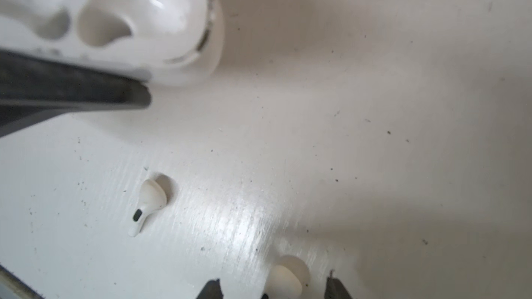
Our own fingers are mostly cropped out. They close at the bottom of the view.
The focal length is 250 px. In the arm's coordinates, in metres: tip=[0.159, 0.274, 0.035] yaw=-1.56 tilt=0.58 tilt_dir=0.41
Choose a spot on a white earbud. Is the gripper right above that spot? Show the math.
White earbud: at (287, 279)
Spot straight below the gripper: (284, 268)
Gap right in the image ≈ 0.001 m
Gap up in the image ≈ -0.005 m
Image right, in the arm's axes = (cos(yaw), sin(yaw)) = (cos(-1.56), sin(-1.56)) = (0.011, -1.000)
Image up, in the arm's axes = (-sin(yaw), cos(yaw)) = (1.000, 0.011)
Move = gap right × image right + gap up × image up = 0.001 × (0.011, -1.000) + (-0.005) × (1.000, 0.011) = (-0.005, -0.001) m
New position = tip + move = (0.159, 0.274) + (-0.005, -0.001) = (0.154, 0.273) m
Distance to move = √((-0.005)² + (-0.001)²) = 0.005 m
Lined up (within 0.02 m)? 0.005 < 0.02, so yes
